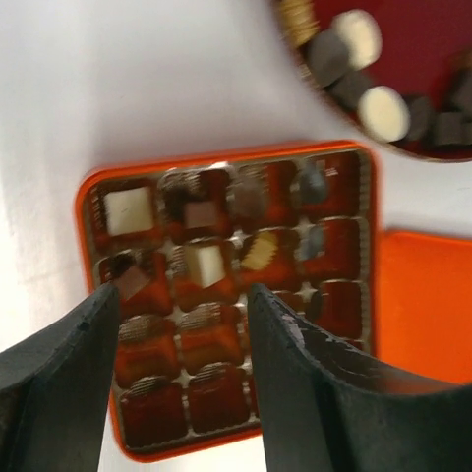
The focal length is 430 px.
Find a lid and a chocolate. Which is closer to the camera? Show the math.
Lid: pixel (460, 287), depth ≈ 35.8 cm
Chocolate: pixel (326, 58), depth ≈ 27.0 cm
Comparison: 27.0 < 35.8
Answer: chocolate
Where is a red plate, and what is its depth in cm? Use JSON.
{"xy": [434, 29], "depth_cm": 30.0}
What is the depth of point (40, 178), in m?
0.267
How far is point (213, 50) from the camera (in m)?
0.273
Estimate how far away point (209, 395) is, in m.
0.297
